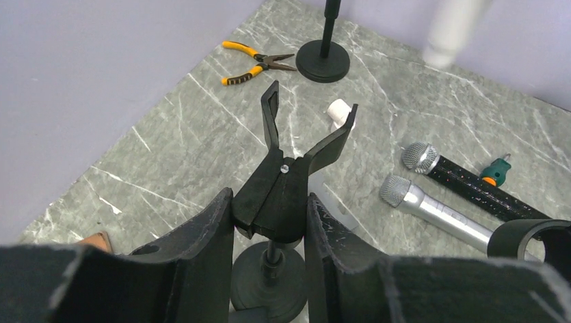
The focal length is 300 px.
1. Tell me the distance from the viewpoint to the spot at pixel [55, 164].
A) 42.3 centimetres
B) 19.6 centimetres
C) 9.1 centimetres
A
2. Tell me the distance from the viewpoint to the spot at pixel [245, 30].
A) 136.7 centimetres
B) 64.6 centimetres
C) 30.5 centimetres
B
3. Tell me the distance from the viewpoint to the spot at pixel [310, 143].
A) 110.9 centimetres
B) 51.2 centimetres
B
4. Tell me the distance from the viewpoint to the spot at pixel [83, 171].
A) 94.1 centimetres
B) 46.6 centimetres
B
